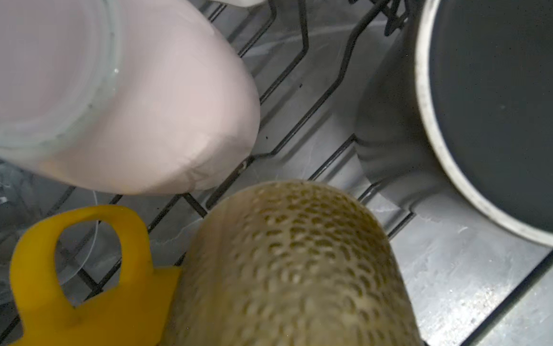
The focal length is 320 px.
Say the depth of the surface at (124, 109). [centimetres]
8.5 cm
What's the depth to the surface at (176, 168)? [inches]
4.6 in
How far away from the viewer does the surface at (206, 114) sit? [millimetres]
114 mm
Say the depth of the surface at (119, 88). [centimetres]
8.1 cm
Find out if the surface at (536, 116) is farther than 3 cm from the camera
yes
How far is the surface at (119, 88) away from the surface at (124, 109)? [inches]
0.2 in
